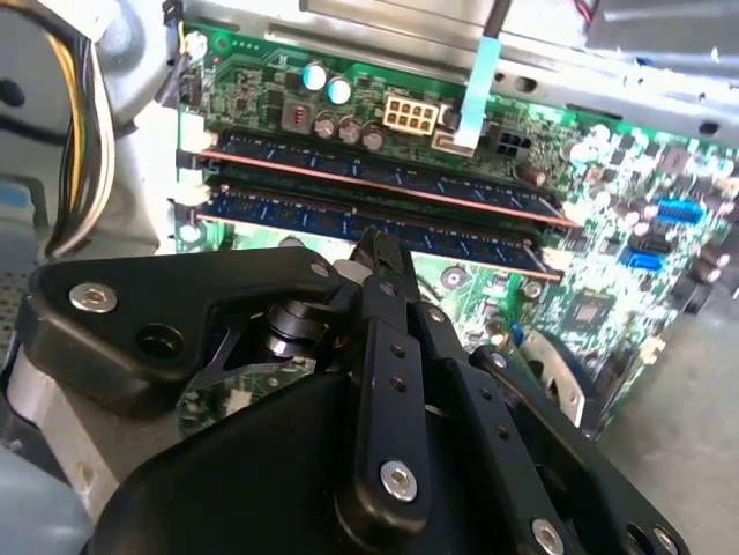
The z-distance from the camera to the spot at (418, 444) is 7.0 centimeters.
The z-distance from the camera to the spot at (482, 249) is 18.0 centimeters.
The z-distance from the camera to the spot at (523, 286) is 21.7 centimeters.
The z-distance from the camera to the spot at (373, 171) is 16.5 centimeters.
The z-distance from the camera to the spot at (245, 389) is 23.8 centimeters.
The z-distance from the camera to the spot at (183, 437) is 6.7 centimeters.
